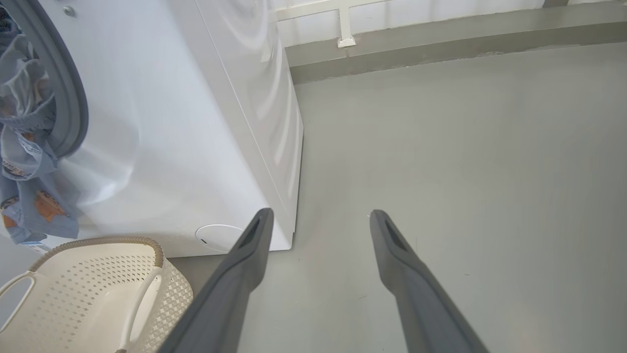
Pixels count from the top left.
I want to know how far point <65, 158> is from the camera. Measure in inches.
12.8 in.
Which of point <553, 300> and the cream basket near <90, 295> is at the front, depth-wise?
That's point <553, 300>.
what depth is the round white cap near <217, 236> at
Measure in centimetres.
It's about 44.7 cm away.
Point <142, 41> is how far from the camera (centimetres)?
Point <142, 41> sits about 19.7 cm away.
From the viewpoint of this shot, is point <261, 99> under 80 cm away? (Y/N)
Y
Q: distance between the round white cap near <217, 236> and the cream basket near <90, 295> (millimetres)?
It's about 318 mm.
